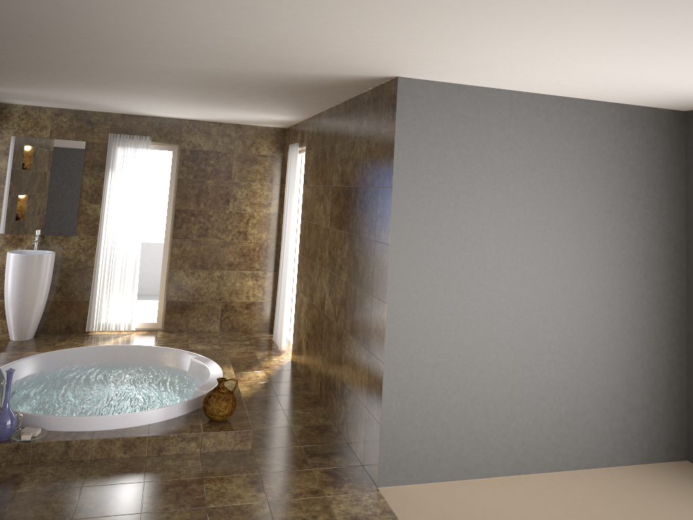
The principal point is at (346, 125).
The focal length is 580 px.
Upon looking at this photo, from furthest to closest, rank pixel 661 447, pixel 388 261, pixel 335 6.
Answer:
pixel 661 447 > pixel 388 261 > pixel 335 6

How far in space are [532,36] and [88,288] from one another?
5877 millimetres

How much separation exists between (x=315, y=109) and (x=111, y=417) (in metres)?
2.96

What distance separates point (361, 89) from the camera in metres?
4.31

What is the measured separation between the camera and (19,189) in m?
6.49

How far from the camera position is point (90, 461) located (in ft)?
11.8

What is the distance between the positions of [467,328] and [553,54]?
1849 millimetres

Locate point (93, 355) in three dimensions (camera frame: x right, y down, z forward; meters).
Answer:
(-2.28, 2.08, 5.29)

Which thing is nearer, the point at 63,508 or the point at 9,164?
the point at 63,508

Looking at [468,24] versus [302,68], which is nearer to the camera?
[468,24]

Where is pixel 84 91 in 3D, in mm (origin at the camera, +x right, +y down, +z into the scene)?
(-2375, -305, 5296)

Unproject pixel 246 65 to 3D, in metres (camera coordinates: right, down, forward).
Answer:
(-0.63, -0.38, 3.72)

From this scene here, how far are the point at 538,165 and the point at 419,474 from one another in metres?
2.10

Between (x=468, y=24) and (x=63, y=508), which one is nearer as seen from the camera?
(x=468, y=24)

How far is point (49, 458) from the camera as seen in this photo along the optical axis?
356 centimetres

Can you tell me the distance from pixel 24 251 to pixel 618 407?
592cm

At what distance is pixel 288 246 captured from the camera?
6416mm

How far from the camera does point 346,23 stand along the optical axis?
105 inches

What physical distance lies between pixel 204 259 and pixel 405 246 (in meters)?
3.99

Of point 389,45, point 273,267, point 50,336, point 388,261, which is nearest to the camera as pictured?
point 389,45

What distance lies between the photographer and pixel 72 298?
6.55m

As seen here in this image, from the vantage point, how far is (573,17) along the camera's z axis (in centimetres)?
239

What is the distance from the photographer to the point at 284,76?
13.2 ft
